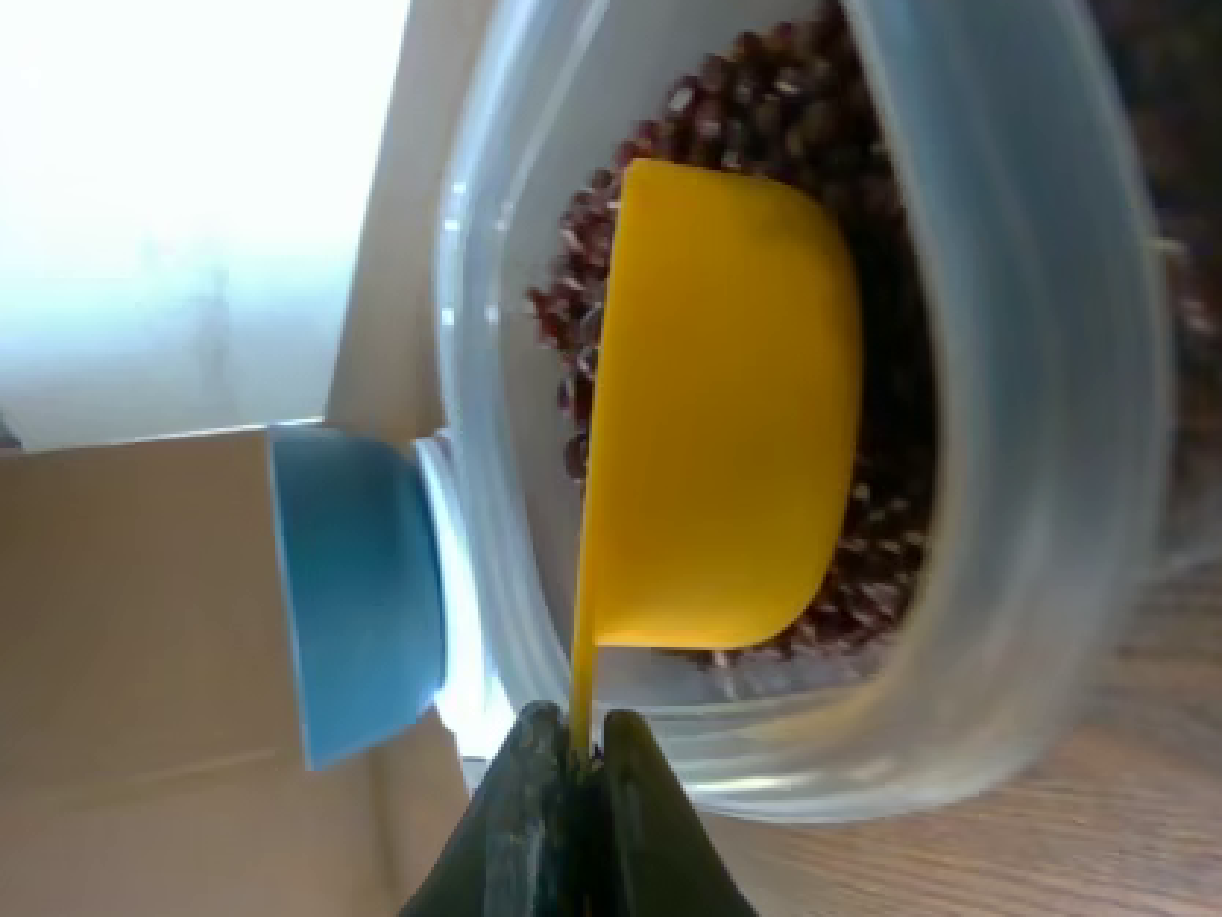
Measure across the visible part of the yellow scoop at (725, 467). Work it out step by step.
Real span ≈ 3.0 cm
Edge pixels: (590, 451), (849, 482)
Apparent span = √((849 − 590)² + (482 − 451)²) = 261 px
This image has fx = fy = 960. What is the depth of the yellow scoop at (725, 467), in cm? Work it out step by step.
Depth = focal length × real span / apparent span = 960 × 3.0 / 261 = 11.0 cm
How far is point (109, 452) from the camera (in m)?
1.200
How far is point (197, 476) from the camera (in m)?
1.219
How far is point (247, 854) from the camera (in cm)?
111.0
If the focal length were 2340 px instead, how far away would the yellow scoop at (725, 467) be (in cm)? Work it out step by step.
Depth = focal length × real span / apparent span = 2340 × 3.0 / 261 = 26.9 cm
